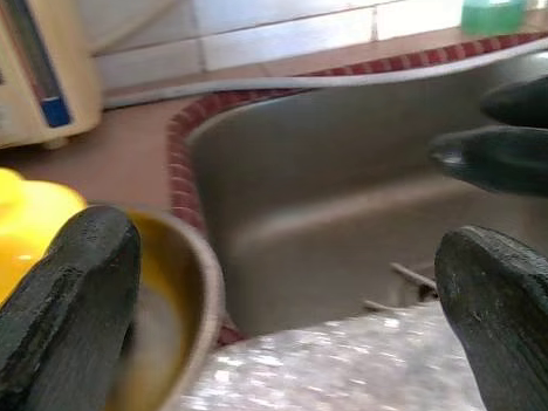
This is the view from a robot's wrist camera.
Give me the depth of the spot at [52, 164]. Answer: 34.6 cm
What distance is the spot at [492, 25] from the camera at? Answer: 48.7 cm
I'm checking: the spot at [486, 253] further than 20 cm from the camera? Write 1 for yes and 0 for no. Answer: 0
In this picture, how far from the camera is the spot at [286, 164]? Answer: 46.4 cm
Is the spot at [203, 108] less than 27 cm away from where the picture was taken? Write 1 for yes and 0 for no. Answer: 0
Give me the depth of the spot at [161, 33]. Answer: 46.6 cm
